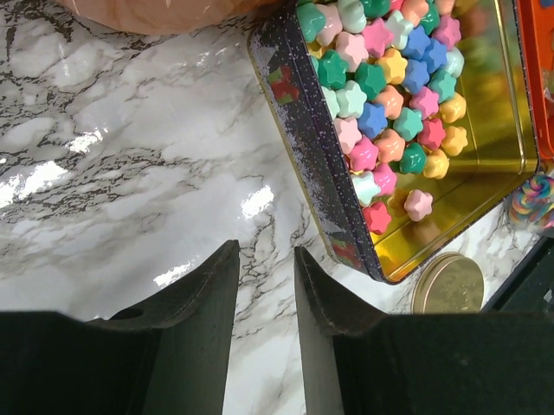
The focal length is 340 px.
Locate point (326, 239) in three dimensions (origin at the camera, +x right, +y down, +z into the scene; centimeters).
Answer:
(3.3, 1.9, 23.7)

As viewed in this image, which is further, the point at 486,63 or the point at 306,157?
the point at 486,63

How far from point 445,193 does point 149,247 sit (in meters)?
0.23

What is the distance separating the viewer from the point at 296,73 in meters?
0.17

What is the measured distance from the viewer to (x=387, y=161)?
24.0cm

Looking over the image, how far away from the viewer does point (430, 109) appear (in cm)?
24.5

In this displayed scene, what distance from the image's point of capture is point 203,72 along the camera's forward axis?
0.19 metres

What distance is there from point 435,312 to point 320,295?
25.0 cm

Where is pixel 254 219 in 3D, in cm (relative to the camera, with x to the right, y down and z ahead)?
(-1.6, 0.5, 21.7)

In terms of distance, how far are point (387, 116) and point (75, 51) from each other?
189 mm

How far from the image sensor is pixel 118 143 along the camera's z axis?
0.577 ft

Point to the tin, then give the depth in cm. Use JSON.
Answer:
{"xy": [309, 160], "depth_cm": 20.4}

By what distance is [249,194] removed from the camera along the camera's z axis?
0.21m

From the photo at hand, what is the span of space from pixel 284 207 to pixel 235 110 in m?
0.07

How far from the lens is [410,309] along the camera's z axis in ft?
0.97

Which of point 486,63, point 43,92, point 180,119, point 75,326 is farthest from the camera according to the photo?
point 486,63

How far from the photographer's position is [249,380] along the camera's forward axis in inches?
9.08

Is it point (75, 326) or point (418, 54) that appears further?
point (418, 54)
